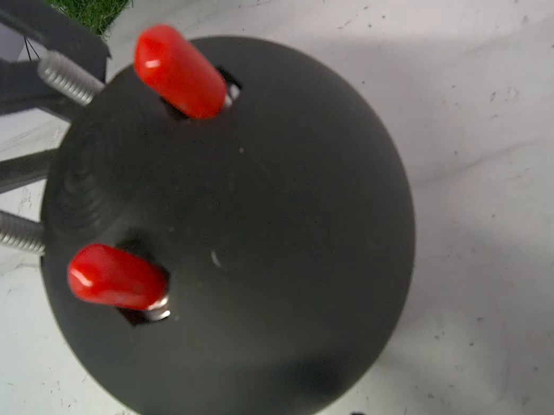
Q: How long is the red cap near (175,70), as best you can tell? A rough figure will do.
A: 0.02 m end to end.
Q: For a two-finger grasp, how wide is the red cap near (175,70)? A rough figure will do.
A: That'd be about 0.01 m.
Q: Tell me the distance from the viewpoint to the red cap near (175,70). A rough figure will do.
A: Around 0.07 m.
